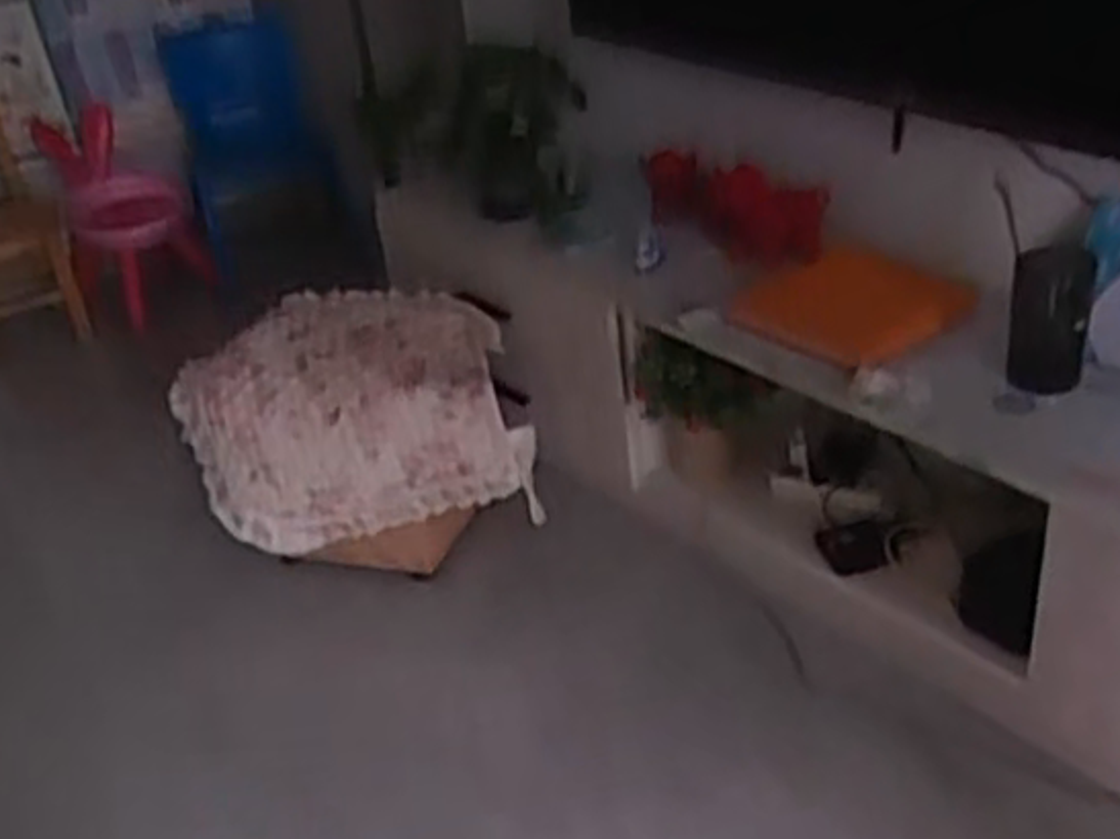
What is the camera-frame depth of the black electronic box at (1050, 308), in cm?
162.9
